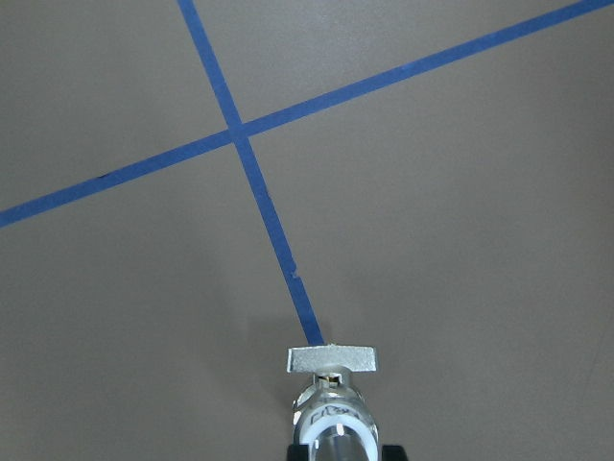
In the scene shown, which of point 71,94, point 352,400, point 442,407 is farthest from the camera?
point 71,94

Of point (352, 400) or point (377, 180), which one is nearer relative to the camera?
point (352, 400)

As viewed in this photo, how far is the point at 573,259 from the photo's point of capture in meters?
0.293

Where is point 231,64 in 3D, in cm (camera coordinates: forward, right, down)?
(30.6, -5.2, -11.3)

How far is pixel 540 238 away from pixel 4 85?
0.378 meters

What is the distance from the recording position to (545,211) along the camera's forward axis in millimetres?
296

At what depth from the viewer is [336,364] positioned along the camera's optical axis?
0.238 meters

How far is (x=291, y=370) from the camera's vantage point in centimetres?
23.6

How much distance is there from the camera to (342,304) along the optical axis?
0.942ft

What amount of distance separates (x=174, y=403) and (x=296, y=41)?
0.834ft

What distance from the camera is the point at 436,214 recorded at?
0.295 m

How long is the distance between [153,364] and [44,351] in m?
0.070

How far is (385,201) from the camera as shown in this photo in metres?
0.296

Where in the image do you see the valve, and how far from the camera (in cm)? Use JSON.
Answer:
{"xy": [331, 408], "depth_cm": 20.5}

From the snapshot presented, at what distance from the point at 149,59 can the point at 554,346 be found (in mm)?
332

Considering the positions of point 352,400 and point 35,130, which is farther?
point 35,130

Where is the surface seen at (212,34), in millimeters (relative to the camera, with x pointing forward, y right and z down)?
(309, -66, -136)

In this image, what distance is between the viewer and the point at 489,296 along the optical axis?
0.289 m
